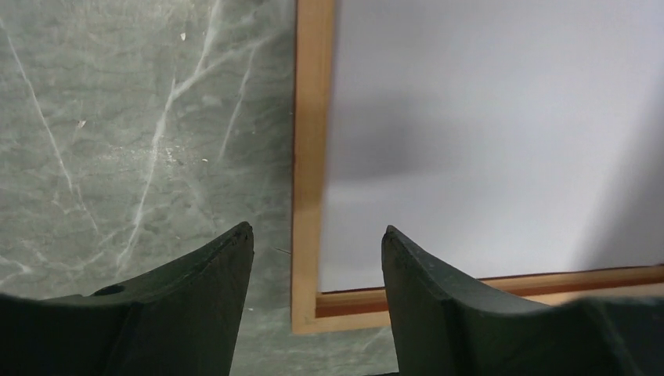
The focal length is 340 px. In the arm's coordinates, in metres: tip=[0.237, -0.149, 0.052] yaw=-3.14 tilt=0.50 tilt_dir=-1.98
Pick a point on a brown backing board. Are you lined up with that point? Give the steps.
Brown backing board: at (344, 309)
Spot straight below the gripper: (306, 196)
Error right in the image ~ 0.025 m
Error up in the image ~ -0.087 m
Image right, in the arm's axes = (cos(yaw), sin(yaw)) = (cos(-3.14), sin(-3.14)) = (-1.000, -0.002)
Image up, in the arm's axes = (-sin(yaw), cos(yaw)) = (0.002, -1.000)
Move = error right * image right + error up * image up = 0.025 * (-1.000, -0.002) + (-0.087) * (0.002, -1.000) = (-0.025, 0.087) m
Target = tip + move = (0.237, -0.149) + (-0.025, 0.087) = (0.212, -0.062) m
Distance to move = sqrt((-0.025)**2 + 0.087**2) = 0.091 m
Lined up (within 0.02 m)? 0.091 >= 0.02, so no
